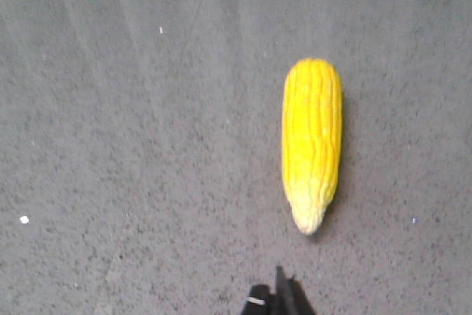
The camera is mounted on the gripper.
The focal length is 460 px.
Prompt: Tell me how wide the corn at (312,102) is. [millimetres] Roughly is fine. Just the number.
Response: 44

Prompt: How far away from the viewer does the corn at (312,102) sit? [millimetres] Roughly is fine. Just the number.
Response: 372

